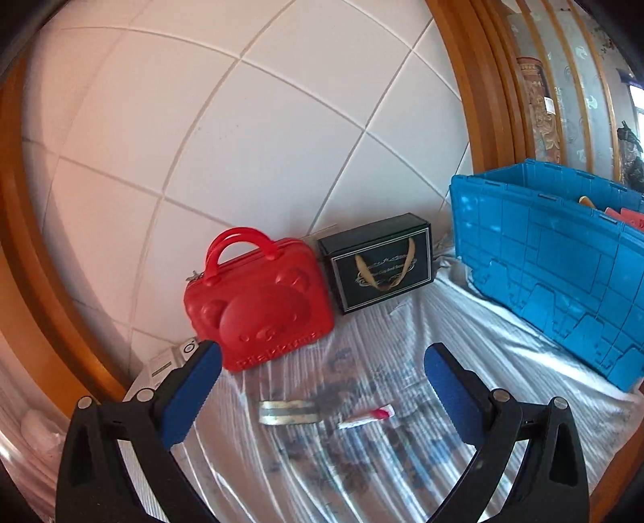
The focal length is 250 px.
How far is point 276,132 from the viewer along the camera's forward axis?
1.842 feet

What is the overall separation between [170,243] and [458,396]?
0.678m

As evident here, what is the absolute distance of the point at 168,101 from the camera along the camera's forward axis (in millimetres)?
424

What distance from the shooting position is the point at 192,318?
0.433 m

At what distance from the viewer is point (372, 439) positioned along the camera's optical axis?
0.326 m

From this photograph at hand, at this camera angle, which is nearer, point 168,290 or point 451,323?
point 451,323

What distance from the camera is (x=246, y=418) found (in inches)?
16.26

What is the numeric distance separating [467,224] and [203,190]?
0.619m

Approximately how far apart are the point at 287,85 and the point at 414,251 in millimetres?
547

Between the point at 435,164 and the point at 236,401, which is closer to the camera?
the point at 236,401

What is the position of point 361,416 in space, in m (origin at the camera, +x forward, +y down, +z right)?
(0.364, 0.245, 0.070)

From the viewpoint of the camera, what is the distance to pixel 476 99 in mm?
583

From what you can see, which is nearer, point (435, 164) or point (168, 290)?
point (168, 290)

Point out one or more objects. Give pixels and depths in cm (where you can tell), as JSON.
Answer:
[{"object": "flat silver packet", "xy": [288, 413], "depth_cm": 36.0}, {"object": "small red-tipped tube", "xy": [366, 417], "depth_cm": 36.0}, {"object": "dark gift box", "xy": [378, 264], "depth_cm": 57.6}, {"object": "red bear-faced case", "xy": [258, 300], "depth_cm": 44.9}, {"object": "big blue crate", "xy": [556, 258]}]

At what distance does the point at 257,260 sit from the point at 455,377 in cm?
43.0

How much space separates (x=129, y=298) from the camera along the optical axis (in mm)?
567

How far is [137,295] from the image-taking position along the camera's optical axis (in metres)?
0.574

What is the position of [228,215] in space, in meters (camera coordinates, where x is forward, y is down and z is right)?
(0.601, -0.148, -0.238)
